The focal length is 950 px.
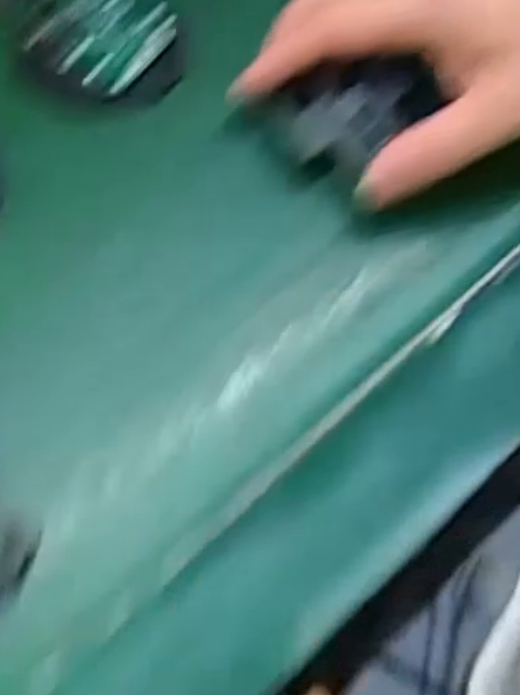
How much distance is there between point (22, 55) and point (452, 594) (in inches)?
13.16

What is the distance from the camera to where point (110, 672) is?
0.349m

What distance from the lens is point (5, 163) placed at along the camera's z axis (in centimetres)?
39.9

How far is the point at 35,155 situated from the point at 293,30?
0.124 meters

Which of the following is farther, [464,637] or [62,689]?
[464,637]

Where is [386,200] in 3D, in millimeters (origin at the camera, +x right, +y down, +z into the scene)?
(50, -59, 379)

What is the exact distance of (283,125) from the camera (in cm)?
39.9

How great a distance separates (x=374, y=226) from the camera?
402 mm

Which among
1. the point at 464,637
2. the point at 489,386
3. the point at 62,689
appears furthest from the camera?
the point at 464,637

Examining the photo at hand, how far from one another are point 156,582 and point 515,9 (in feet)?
0.841

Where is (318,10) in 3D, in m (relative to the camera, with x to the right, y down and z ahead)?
(0.024, -0.137, 0.376)

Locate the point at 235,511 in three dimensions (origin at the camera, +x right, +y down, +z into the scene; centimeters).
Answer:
(-1.0, 6.1, 36.7)

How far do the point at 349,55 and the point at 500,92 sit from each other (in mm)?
62

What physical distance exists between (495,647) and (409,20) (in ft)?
0.918

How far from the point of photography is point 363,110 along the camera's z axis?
388 millimetres

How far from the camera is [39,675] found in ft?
1.133

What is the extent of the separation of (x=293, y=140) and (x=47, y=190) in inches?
4.33

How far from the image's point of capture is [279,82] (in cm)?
38.6

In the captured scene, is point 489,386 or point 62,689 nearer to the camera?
point 62,689

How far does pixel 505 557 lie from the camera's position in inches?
19.77

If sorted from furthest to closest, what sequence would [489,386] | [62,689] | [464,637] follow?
[464,637]
[489,386]
[62,689]

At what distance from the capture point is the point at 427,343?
1.286 ft
